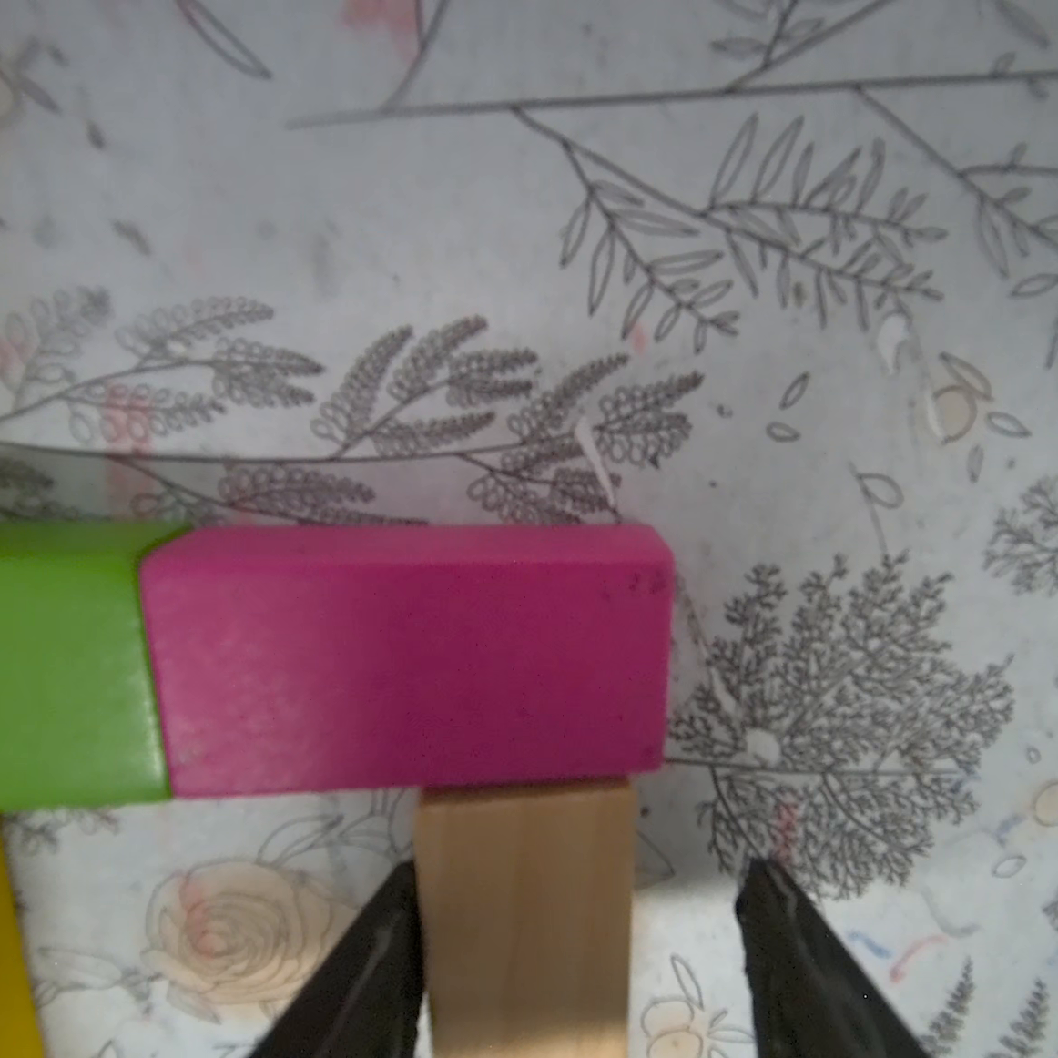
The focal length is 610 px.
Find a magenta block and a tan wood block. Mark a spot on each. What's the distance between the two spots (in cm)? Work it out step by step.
Magenta block: at (361, 657), depth ≈ 7.2 cm
Tan wood block: at (519, 851), depth ≈ 8.2 cm
Offset in the image plane ≈ 3.1 cm
Depth offset = 8.2 - 7.2 = 1.0 cm
Straight-line distance = sqrt(offset in the image plane^2 + depth offset^2) = sqrt(3.1^2 + 1.0^2) = 3.3 cm
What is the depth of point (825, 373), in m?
0.086
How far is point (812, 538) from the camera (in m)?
0.092
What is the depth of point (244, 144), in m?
0.070
